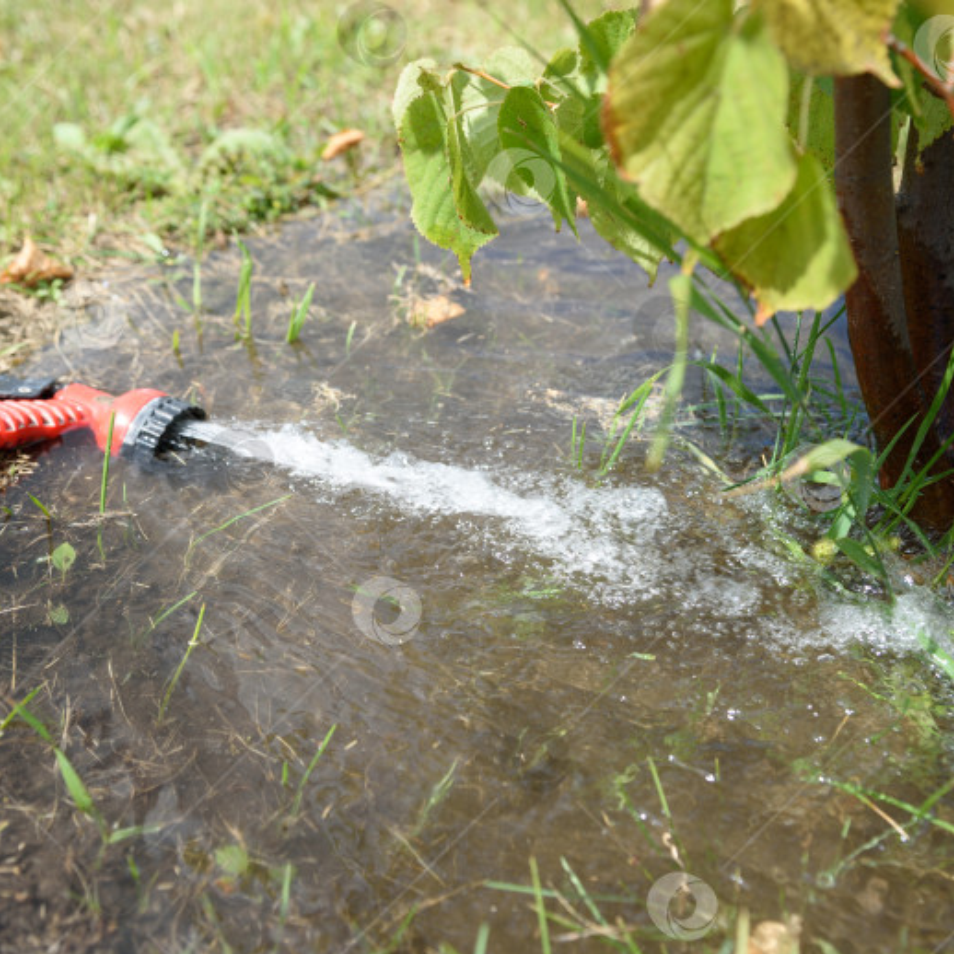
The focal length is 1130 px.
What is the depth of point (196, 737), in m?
0.524
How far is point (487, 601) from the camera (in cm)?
59.4
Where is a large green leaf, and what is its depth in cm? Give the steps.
Position in the image: (439, 166)
Edge pixels: (411, 63), (470, 280)
Apparent size = √((470 − 411)² + (280 − 63)²) = 225 px
Actual size ≈ 9.8 cm
Distance from the camera = focal length × actual size ÷ apparent size = 1130 × 9.8 ÷ 225 = 49.2 cm
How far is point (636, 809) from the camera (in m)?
0.490
